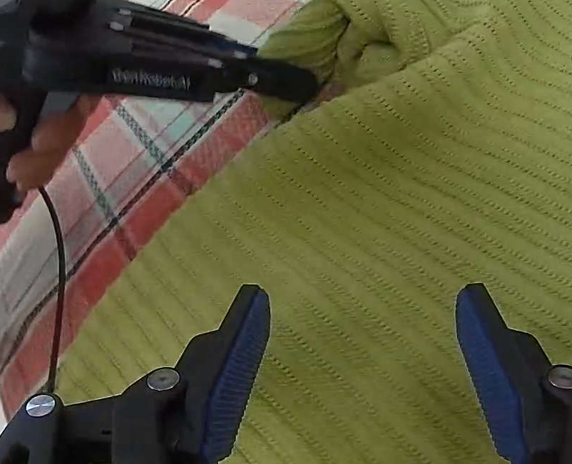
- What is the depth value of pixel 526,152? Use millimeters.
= 156
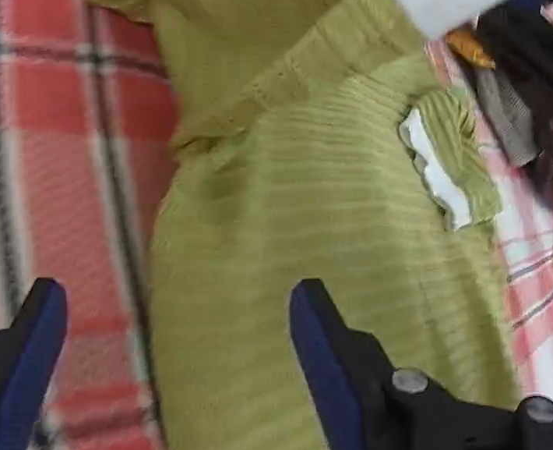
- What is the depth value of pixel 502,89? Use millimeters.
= 518
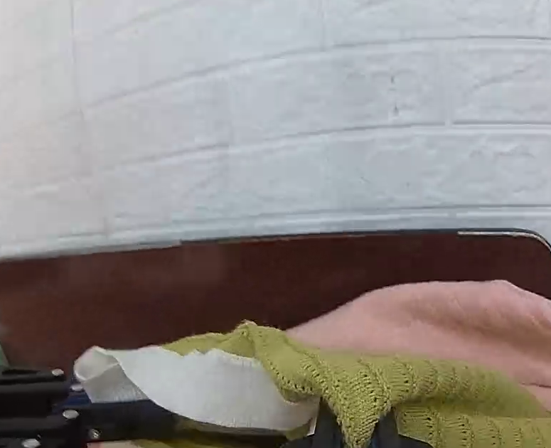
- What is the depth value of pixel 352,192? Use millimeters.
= 398
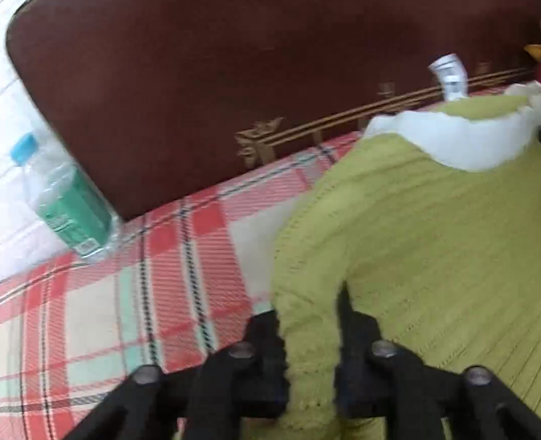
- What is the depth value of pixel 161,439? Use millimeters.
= 60
